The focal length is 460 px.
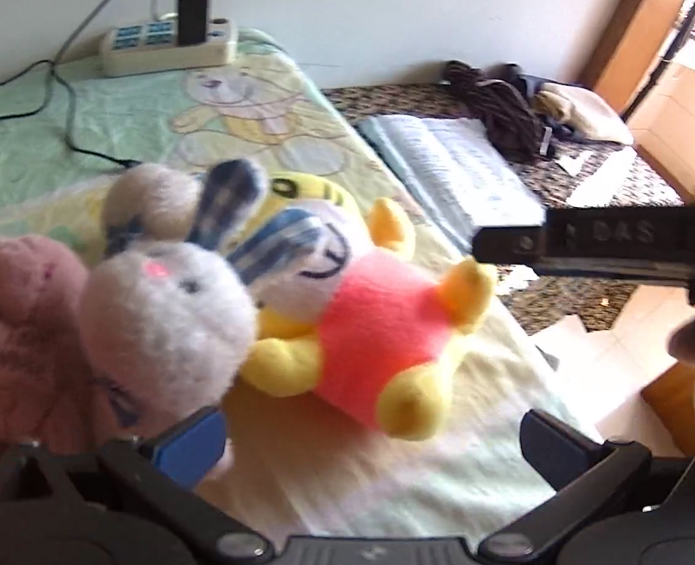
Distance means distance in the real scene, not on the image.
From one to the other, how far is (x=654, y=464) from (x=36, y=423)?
27.3 cm

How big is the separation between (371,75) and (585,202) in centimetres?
46.3

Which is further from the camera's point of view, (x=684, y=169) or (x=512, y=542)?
(x=684, y=169)

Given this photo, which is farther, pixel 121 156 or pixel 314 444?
pixel 121 156

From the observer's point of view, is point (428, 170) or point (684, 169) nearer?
point (428, 170)

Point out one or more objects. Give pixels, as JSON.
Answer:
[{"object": "grey rabbit toy", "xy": [167, 322]}]

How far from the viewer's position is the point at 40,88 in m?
0.459

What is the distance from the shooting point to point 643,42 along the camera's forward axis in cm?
97.4

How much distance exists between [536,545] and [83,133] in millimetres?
524

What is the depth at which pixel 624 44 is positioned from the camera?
0.948 meters

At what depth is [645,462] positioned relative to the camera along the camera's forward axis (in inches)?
3.09

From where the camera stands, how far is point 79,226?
13.62 inches

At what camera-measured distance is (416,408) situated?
242 millimetres

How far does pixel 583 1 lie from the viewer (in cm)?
84.3

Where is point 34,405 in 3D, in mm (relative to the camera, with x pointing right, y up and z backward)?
(-175, -65, -204)

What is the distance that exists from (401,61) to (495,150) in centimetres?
24.9

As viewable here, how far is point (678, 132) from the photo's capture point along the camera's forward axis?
1.851m

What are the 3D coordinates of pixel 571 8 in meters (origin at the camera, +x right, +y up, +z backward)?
(0.517, 0.660, -0.849)
